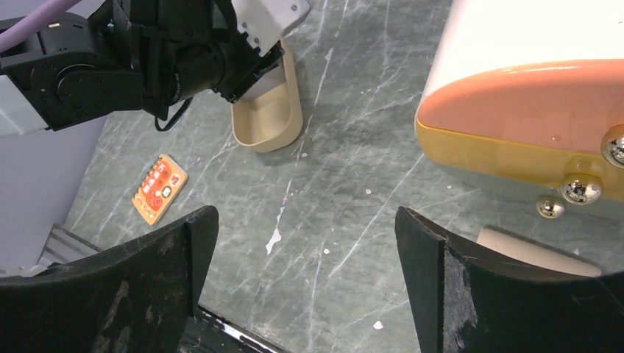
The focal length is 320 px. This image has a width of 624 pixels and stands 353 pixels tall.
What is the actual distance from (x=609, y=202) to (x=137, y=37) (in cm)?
38.9

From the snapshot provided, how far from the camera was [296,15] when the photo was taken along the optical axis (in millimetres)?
324

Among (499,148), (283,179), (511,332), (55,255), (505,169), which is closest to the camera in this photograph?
(511,332)

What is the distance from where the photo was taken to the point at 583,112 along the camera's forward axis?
15.5 centimetres

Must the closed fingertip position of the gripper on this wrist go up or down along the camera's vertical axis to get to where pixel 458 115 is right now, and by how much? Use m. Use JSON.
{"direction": "up", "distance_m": 0.056}

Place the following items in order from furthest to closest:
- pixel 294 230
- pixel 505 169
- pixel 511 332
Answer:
pixel 294 230
pixel 505 169
pixel 511 332

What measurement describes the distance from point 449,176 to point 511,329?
34.1 cm

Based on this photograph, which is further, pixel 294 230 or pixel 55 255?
pixel 55 255

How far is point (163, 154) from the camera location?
584 millimetres

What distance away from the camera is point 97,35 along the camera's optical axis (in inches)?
9.79

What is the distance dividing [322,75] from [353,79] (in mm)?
53

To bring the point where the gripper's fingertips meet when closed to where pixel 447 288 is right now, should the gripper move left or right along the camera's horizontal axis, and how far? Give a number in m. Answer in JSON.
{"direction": "right", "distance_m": 0.042}

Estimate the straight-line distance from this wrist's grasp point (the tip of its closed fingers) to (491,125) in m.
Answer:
0.13

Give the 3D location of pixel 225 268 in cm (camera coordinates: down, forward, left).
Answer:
(13.9, 47.4, 13.7)

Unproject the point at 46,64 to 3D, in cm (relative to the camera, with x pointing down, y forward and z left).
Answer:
(-7.5, 21.3, 18.3)

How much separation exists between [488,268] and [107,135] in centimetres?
78.8

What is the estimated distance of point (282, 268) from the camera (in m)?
0.44

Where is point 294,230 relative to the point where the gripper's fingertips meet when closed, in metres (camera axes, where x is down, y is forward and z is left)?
(0.059, 0.295, 0.026)

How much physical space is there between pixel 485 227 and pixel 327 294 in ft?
0.67

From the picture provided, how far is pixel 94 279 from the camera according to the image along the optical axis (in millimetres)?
69

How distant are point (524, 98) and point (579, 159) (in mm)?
74

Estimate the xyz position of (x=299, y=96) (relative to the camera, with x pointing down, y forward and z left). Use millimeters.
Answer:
(-122, 499, 28)

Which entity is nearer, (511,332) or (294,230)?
(511,332)

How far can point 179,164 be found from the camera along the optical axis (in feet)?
1.87

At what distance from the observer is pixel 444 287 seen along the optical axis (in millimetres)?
91

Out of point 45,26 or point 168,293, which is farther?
point 45,26

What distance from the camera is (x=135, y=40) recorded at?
0.798ft
